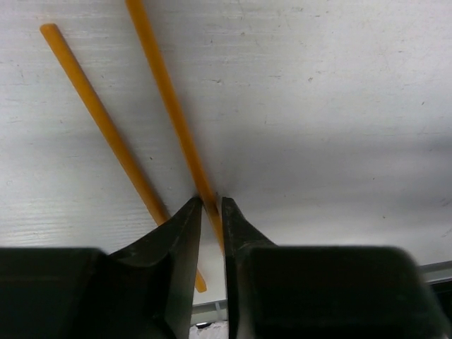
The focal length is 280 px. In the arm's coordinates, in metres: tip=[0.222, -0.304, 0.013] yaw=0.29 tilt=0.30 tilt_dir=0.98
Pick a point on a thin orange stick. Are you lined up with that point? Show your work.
Thin orange stick: at (51, 32)
Spot straight below the gripper: (210, 202)
Offset right in the image ≈ -0.047 m
Offset up in the image ≈ 0.089 m
Image right, in the arm's axes = (cos(yaw), sin(yaw)) = (cos(0.29), sin(0.29)) = (0.958, 0.286)
Image up, in the arm's axes = (-sin(yaw), cos(yaw)) = (-0.286, 0.958)
Move = offset right * image right + offset up * image up = -0.047 * (0.958, 0.286) + 0.089 * (-0.286, 0.958) = (-0.070, 0.072) m
New position = tip + move = (0.222, -0.304) + (-0.070, 0.072) = (0.152, -0.232) m
Distance to move = sqrt((-0.070)^2 + 0.072^2) = 0.100 m
Lined up (within 0.02 m)? 0.100 >= 0.02, so no
